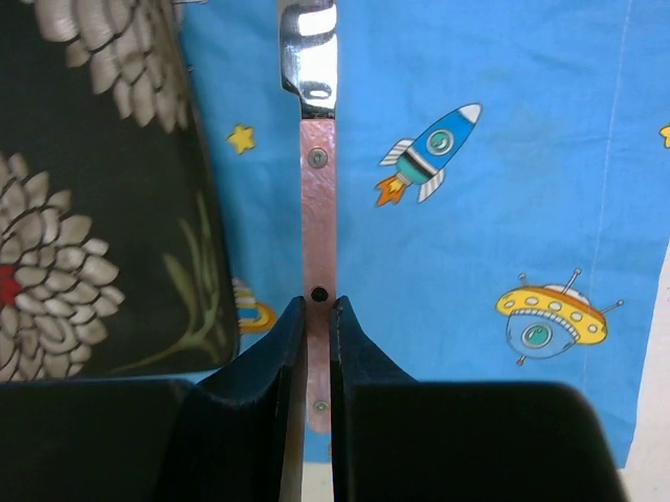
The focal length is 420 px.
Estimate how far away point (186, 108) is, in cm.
16.6
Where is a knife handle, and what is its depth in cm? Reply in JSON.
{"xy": [317, 131], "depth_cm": 12.8}
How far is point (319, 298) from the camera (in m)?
0.145
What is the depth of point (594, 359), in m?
0.207
